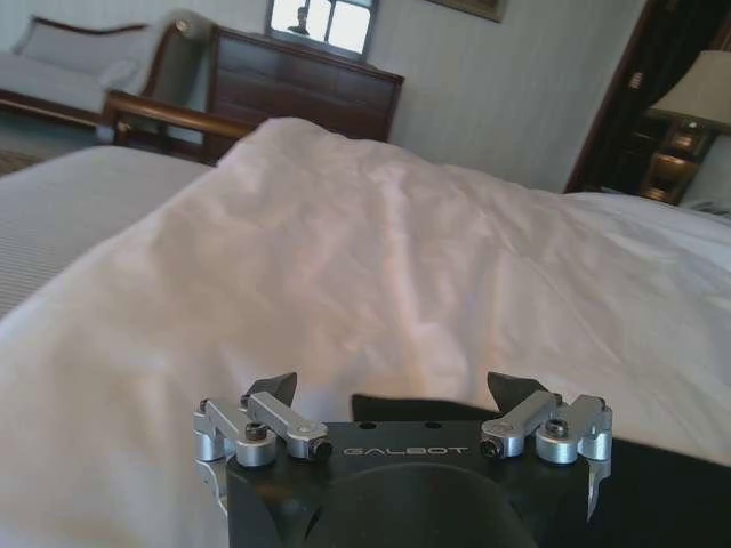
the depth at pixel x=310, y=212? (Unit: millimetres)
582 millimetres
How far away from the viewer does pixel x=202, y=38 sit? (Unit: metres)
2.532 metres
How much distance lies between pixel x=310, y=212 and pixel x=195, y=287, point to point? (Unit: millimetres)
293 millimetres
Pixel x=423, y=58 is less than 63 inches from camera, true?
nope
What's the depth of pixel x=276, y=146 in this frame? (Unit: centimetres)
96.4 centimetres
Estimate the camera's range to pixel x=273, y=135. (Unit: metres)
1.066 metres
